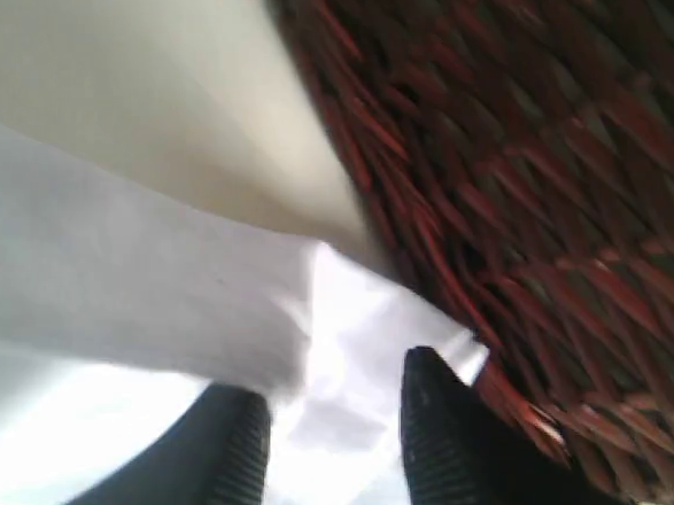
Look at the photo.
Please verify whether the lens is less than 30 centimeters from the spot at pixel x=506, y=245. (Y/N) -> Y
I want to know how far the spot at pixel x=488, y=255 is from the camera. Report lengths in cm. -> The camera is 19 centimeters from the spot at pixel x=488, y=255.
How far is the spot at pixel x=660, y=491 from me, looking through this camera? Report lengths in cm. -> The spot at pixel x=660, y=491 sits about 17 centimeters away.
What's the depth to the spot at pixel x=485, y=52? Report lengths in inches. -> The depth is 6 inches.
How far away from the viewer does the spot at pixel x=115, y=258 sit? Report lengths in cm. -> It's about 15 centimeters away.
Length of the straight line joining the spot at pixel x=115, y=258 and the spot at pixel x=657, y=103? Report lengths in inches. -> 5 inches or so.
